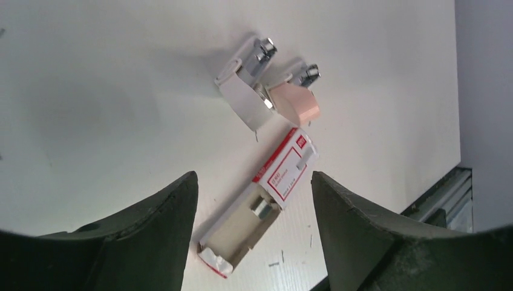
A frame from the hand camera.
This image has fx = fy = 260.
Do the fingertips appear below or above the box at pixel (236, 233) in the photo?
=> above
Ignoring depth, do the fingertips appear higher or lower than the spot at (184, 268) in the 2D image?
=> higher
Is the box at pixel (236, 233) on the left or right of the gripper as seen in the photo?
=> left
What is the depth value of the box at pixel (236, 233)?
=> 21.6 centimeters
